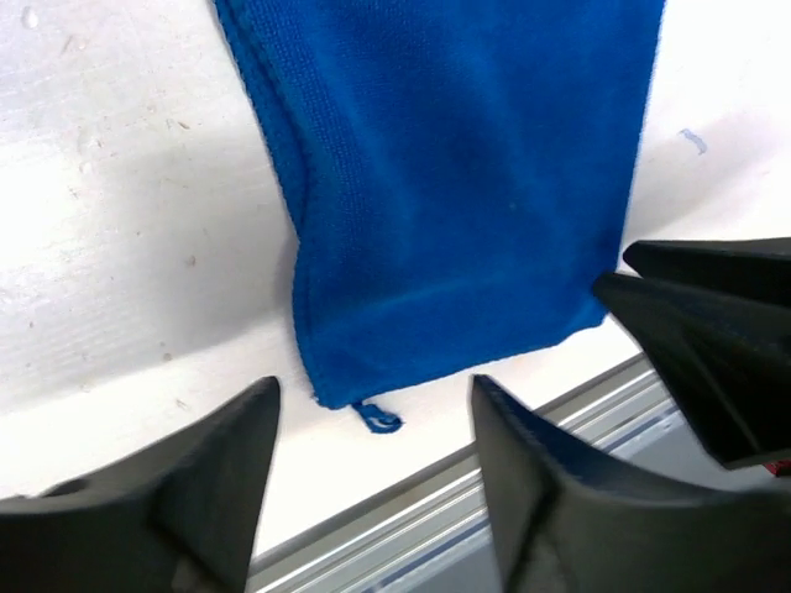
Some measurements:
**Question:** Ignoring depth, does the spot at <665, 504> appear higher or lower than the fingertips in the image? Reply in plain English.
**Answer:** The spot at <665, 504> is lower in the image.

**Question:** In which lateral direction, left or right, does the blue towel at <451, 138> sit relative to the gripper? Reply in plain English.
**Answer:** With respect to the fingers, the blue towel at <451, 138> is located on the right.

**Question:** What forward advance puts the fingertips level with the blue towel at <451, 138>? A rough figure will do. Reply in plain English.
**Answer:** Along the gripper's pointing direction, the blue towel at <451, 138> lies ahead of the fingertips by 6 centimetres.

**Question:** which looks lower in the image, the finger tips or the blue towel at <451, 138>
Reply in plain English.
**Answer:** In the image, the finger tips appear lower than the blue towel at <451, 138>.

